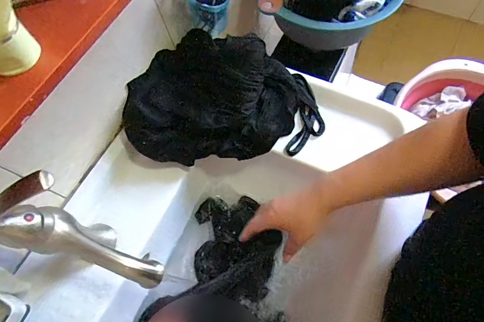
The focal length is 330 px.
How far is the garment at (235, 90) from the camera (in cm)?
52.1
